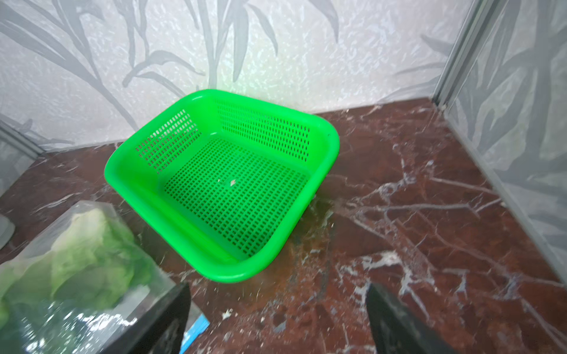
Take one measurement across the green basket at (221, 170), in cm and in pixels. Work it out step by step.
Real size ~ 26.6 cm
Edges: (163, 237), (287, 108)
Apparent size = sqrt((287 - 163)**2 + (237 - 108)**2) = 179 px
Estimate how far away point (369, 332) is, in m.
0.24
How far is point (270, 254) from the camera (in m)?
0.21
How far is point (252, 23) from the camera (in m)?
0.39
